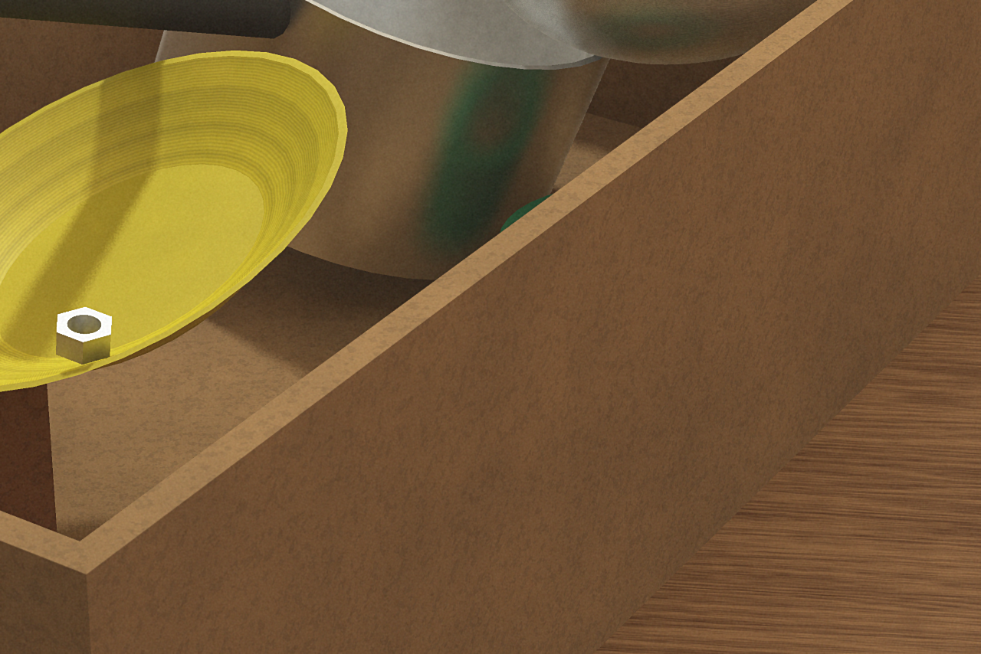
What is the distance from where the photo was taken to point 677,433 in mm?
949

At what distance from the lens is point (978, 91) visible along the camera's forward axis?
1108 millimetres

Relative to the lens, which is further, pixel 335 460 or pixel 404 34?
pixel 404 34

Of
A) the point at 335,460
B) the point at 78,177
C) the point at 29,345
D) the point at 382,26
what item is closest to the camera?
the point at 335,460

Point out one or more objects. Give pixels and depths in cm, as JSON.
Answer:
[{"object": "nut", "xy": [83, 335], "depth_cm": 86.9}]

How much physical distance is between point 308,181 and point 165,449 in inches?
6.36

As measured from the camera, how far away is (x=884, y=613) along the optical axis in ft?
3.157

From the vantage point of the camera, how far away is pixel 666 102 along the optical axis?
1.263 metres

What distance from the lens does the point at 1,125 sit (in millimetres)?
1238

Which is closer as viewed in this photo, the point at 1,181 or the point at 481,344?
the point at 481,344

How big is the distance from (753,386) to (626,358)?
0.108 meters

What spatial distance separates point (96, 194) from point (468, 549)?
21.8 centimetres

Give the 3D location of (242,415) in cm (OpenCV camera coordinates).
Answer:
(-9.0, 3.2, 105.9)

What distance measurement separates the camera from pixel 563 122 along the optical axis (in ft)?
3.667

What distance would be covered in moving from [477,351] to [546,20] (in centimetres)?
29.0

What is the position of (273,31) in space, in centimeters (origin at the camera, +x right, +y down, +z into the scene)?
(-7.9, -10.8, 106.6)

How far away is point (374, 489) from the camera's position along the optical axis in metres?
0.783

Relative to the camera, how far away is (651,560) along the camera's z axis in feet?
3.148
